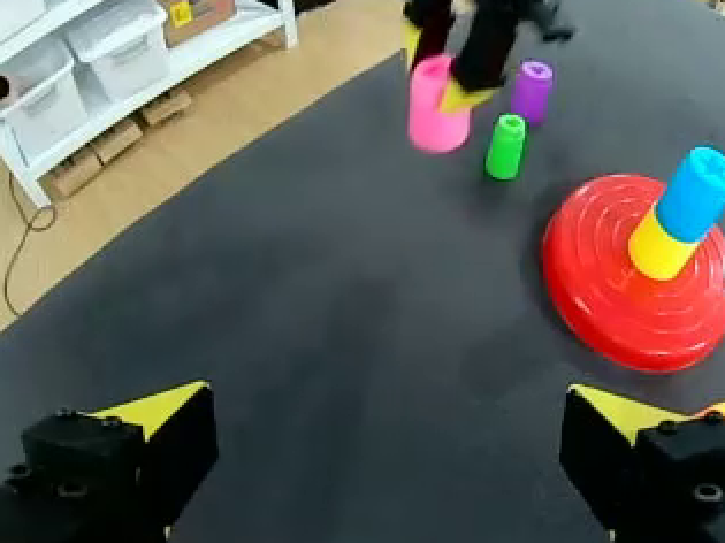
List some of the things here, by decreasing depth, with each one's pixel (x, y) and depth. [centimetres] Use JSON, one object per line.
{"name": "brown cardboard box", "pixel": [171, 104], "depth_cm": 151.0}
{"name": "brown cardboard box", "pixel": [120, 136], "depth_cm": 141.2}
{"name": "brown cardboard box", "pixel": [70, 176], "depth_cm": 131.1}
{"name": "purple cylinder", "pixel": [532, 83], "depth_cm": 42.5}
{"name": "green cylinder", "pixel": [505, 153], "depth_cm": 39.2}
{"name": "yellow cylinder", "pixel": [659, 256], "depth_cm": 30.8}

